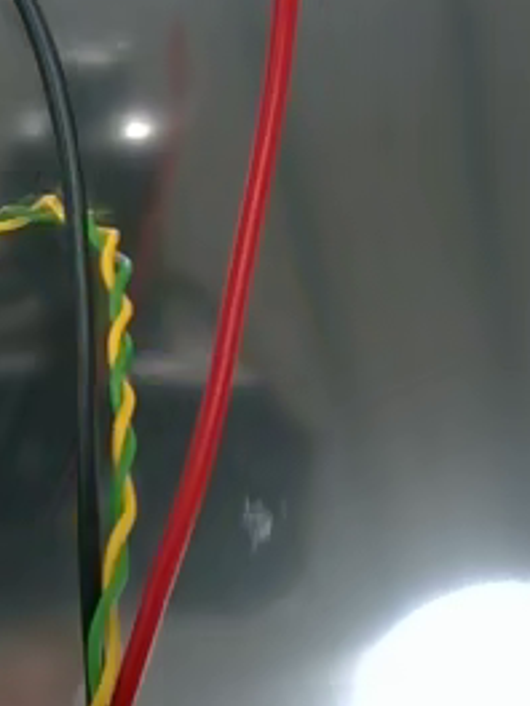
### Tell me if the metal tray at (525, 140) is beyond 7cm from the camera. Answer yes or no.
yes

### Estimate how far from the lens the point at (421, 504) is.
approx. 16.0cm

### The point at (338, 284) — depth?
approx. 15.4cm

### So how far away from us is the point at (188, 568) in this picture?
approx. 15.7cm

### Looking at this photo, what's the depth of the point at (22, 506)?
approx. 15.2cm

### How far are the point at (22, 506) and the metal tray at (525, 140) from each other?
approx. 8.6cm

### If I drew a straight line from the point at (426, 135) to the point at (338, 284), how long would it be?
approx. 2.3cm

